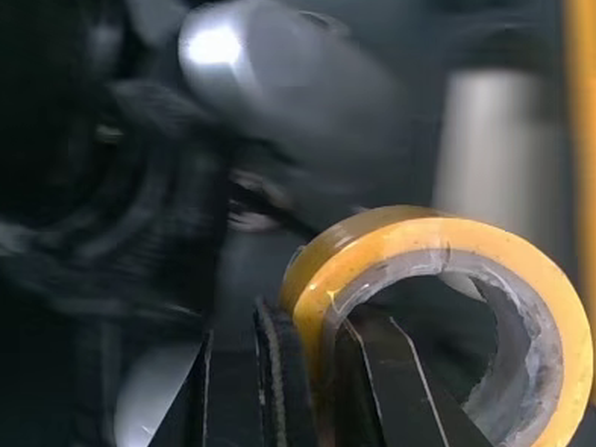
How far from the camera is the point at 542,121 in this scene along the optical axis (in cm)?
18.0

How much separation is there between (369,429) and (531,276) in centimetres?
4.1

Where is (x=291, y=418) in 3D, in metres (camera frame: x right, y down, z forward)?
(-0.001, 0.022, 0.066)

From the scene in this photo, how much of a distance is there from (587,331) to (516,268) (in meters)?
0.02

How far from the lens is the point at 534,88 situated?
0.18 meters

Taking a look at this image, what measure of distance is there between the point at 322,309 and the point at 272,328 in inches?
0.41

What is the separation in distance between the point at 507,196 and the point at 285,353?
0.12 meters

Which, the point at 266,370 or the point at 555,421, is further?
the point at 555,421

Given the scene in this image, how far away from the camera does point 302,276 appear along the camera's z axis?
0.09 m

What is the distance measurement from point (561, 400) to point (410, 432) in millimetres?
40

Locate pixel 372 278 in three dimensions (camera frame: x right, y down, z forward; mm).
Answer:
(11, 8, 90)

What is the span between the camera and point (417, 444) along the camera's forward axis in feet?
0.21

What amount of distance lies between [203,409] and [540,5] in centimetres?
17.4

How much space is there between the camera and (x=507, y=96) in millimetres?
185

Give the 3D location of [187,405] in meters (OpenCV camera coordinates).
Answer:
(-0.013, 0.022, 0.070)

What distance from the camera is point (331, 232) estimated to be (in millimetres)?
105

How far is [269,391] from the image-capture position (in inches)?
2.74

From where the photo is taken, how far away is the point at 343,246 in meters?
0.09

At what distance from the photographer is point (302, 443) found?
64 millimetres
